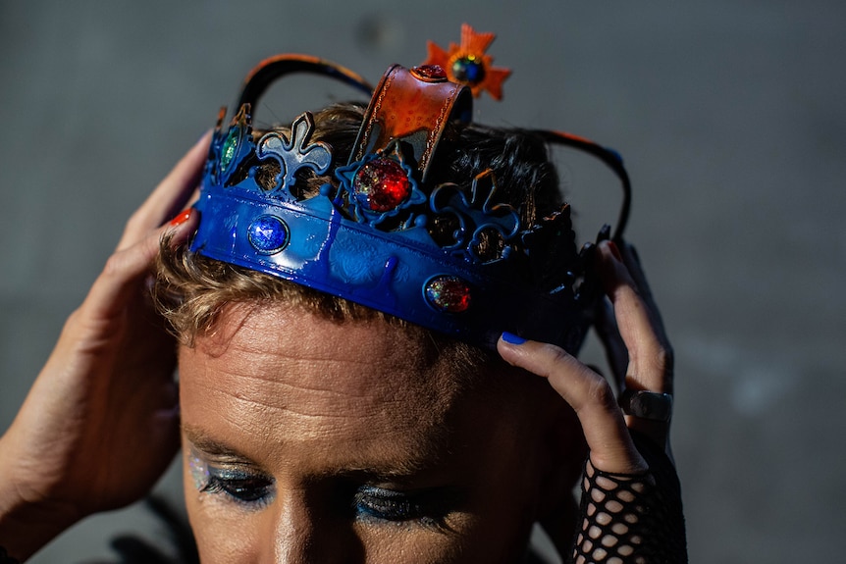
Pick the farther one: the orange star ornament or the blue crown at [396, 217].

orange star ornament

